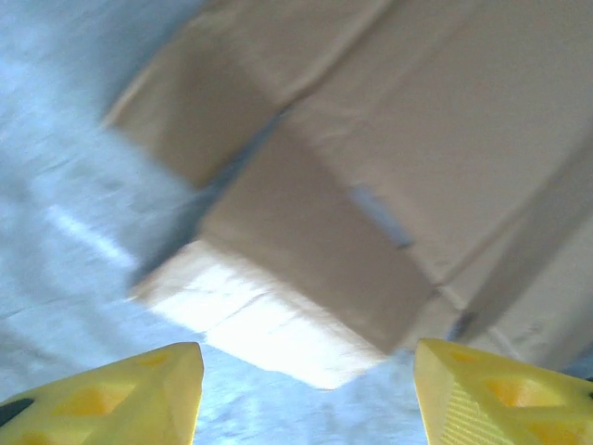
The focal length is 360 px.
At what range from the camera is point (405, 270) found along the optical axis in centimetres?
22.0

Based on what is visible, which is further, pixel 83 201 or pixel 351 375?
pixel 351 375

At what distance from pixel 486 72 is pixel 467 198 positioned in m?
0.069

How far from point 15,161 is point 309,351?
0.175 m

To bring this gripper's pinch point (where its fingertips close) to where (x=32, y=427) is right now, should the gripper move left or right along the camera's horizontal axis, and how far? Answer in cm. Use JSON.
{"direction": "left", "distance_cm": 4.4}

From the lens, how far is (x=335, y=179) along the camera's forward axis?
17.1 cm

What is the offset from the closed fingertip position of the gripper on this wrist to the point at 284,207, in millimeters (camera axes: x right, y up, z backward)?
(-9, 42, -75)

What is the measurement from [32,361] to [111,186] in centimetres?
9.2

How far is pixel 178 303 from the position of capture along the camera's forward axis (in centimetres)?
17.3

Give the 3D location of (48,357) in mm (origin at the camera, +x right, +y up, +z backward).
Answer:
(-114, -60, -162)

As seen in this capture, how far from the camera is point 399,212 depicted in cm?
19.5

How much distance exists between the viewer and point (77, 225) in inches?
5.48

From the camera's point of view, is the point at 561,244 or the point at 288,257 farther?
the point at 561,244

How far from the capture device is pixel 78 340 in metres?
0.163

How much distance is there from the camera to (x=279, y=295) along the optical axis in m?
0.193

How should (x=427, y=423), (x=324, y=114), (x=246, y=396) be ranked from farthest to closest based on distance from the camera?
(x=246, y=396), (x=324, y=114), (x=427, y=423)

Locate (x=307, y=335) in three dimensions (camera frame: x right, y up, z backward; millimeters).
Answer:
(4, -67, -216)

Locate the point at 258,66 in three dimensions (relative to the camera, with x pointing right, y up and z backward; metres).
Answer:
(-0.016, 0.058, -0.135)

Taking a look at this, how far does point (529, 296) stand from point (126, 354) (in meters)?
0.291

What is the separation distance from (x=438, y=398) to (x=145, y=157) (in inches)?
4.84

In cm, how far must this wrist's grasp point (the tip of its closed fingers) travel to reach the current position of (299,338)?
12.7

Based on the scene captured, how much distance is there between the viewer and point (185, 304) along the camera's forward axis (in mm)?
174

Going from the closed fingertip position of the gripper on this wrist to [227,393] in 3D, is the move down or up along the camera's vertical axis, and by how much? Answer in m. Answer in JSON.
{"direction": "down", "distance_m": 0.067}

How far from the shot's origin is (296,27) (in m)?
0.133

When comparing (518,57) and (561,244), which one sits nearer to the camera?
(518,57)

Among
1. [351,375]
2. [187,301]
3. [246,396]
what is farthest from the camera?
[351,375]
